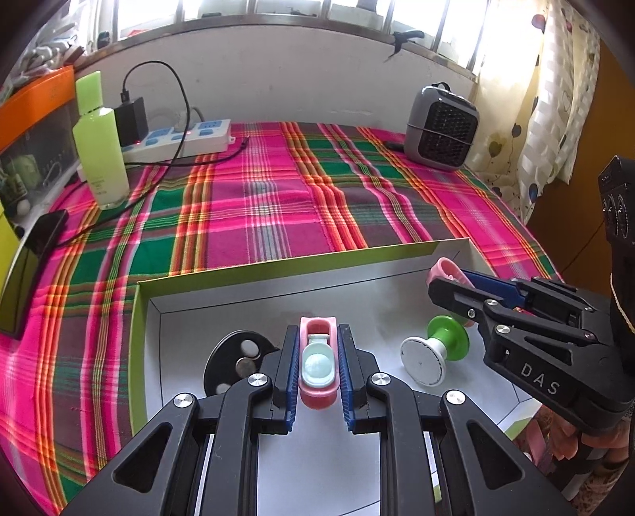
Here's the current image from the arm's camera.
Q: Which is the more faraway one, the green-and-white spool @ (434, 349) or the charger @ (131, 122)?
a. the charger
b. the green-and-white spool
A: a
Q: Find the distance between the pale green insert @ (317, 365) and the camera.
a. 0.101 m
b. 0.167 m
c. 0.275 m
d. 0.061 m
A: a
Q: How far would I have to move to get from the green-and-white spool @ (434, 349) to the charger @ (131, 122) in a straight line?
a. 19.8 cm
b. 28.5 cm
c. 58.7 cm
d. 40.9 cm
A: d
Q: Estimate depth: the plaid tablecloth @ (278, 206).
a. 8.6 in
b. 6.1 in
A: a
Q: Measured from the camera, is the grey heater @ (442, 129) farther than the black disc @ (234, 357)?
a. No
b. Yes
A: b
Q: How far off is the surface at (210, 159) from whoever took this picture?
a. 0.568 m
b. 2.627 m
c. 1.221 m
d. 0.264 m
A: d
